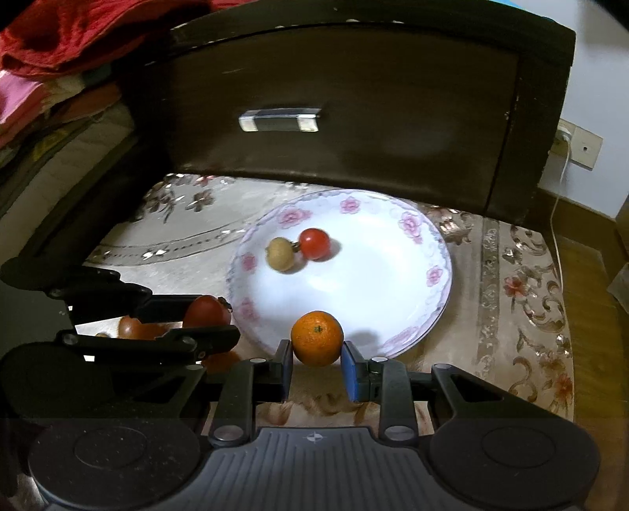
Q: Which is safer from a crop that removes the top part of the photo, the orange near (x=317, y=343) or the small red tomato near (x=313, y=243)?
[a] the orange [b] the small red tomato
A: [a]
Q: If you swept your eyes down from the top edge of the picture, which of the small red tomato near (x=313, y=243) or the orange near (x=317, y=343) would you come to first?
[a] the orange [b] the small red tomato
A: [b]
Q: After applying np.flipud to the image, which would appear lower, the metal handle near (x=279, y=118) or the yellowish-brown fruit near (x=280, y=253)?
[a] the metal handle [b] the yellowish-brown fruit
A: [a]
